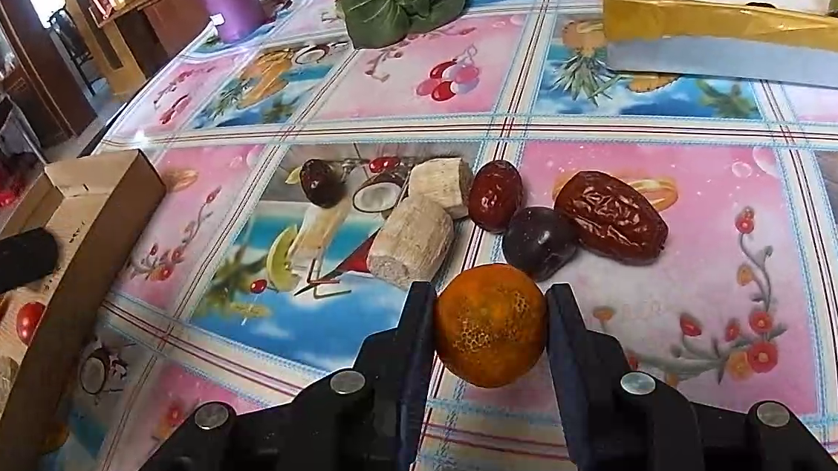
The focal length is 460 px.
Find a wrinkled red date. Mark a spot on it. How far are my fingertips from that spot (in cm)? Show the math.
Where the fingertips would meet: pixel (489, 302), depth ≈ 12.9 cm
Wrinkled red date: pixel (618, 225), depth ≈ 15.9 cm
Ahead = object depth - fingertip depth = 15.9 - 12.9 = 3.0 cm
Right of the fingertips ≈ 4.7 cm
Down from the fingertips ≈ -1.9 cm
Total distance = √(ahead² + right² + down²) = √(3.0² + 4.7² + (-1.9)²) = 5.9 cm
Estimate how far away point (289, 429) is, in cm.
6.2
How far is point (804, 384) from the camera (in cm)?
11.5
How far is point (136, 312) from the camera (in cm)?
19.4
